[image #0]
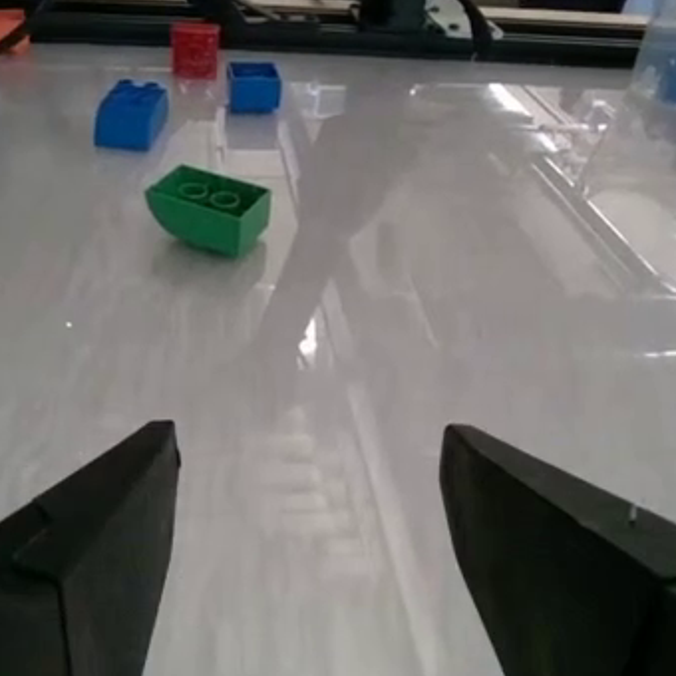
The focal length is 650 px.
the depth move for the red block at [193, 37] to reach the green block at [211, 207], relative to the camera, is closer
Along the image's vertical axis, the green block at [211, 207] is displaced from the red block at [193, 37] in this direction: down.
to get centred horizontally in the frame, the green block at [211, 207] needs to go right.
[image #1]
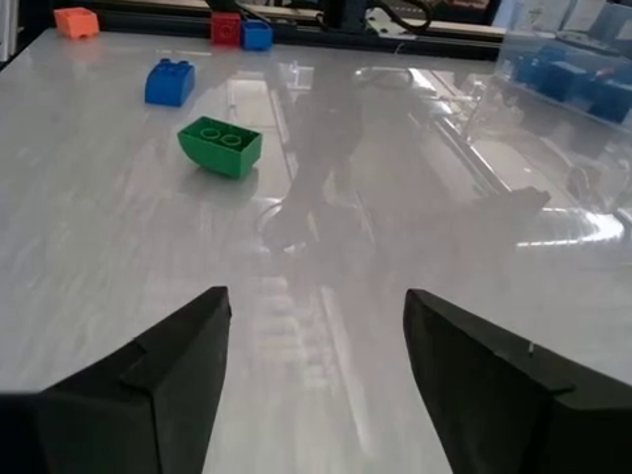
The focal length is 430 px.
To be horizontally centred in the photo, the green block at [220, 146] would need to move right.
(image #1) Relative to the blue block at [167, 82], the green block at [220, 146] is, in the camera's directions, 5 centimeters right, 7 centimeters down and 8 centimeters back.
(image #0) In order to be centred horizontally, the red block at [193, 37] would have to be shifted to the right.
